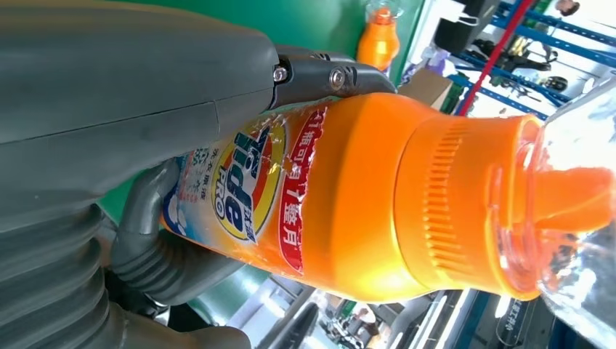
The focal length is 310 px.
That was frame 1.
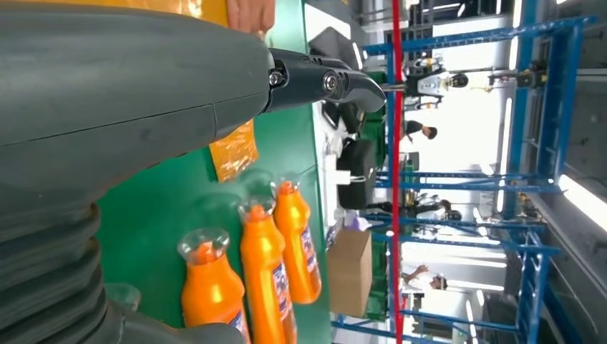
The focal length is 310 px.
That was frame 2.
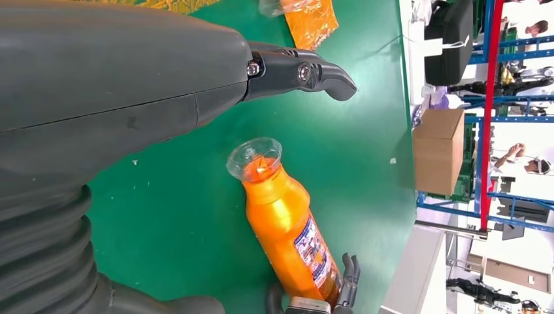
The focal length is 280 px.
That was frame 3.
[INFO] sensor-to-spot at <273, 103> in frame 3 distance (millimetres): 354
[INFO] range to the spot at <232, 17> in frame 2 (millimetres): 452
